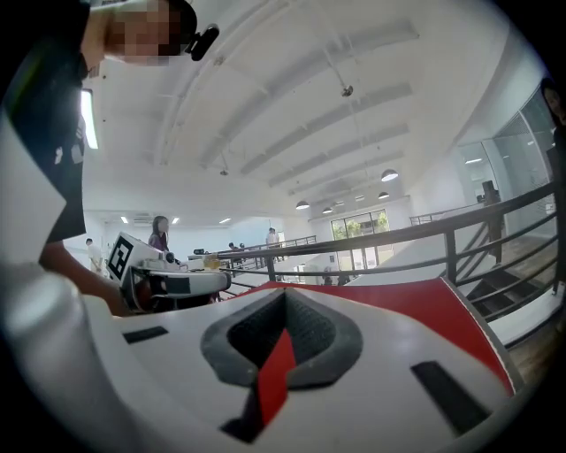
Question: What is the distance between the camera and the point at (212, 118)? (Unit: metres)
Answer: approximately 2.23m

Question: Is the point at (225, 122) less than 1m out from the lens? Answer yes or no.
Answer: no

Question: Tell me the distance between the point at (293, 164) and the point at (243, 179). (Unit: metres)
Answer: approximately 2.05m

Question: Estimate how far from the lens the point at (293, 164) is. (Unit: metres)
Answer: approximately 4.97m

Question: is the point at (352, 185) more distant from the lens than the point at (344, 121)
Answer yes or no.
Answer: yes

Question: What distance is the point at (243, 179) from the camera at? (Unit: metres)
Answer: approximately 5.08m

